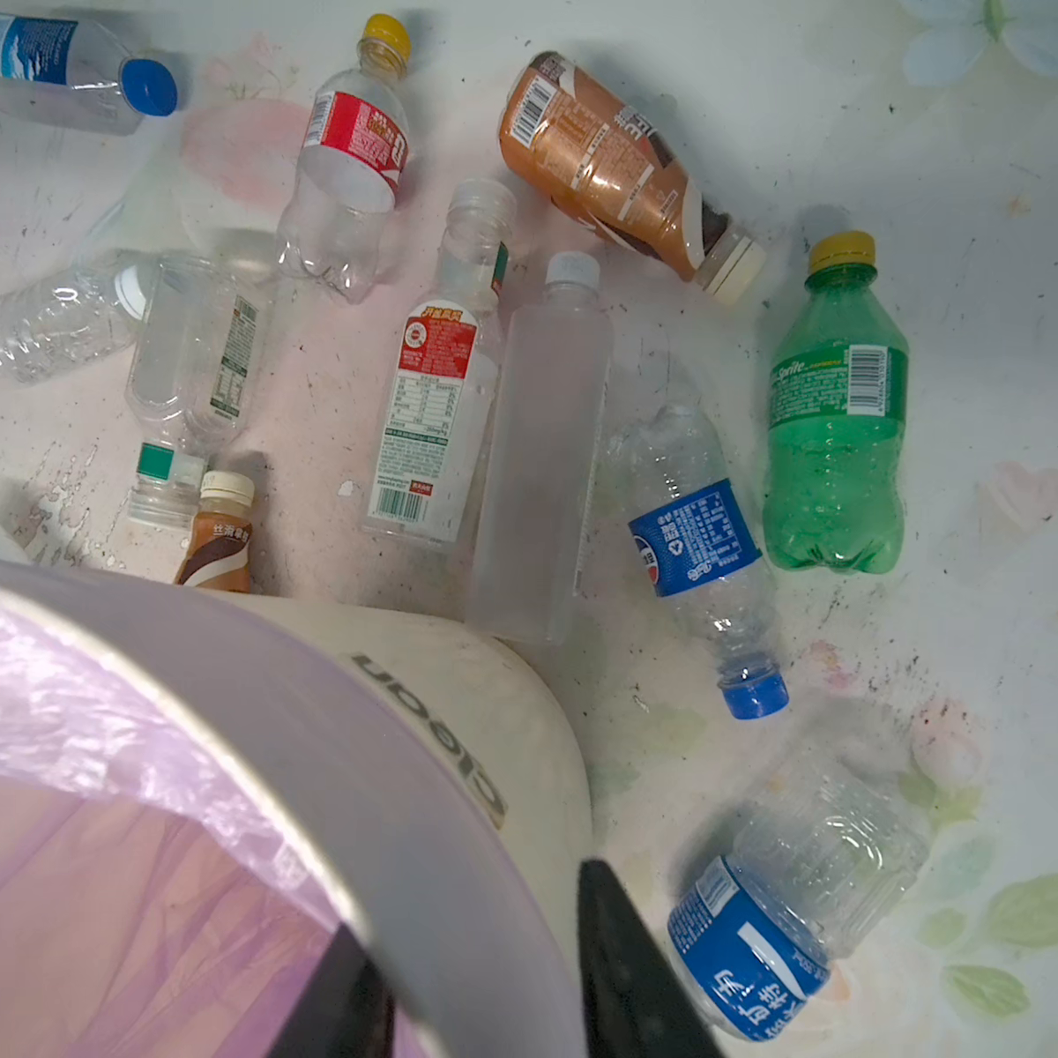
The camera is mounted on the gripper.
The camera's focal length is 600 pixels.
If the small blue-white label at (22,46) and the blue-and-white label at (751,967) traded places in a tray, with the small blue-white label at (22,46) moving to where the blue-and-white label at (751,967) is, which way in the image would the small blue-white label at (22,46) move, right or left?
Right

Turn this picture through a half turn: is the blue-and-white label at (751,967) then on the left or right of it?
Left

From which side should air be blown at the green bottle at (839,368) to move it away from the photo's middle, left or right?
Left

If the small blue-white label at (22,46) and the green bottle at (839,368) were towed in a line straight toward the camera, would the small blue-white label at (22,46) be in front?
No

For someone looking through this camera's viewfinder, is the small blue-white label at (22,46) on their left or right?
Left

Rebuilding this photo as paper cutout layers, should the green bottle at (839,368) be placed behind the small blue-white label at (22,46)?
No

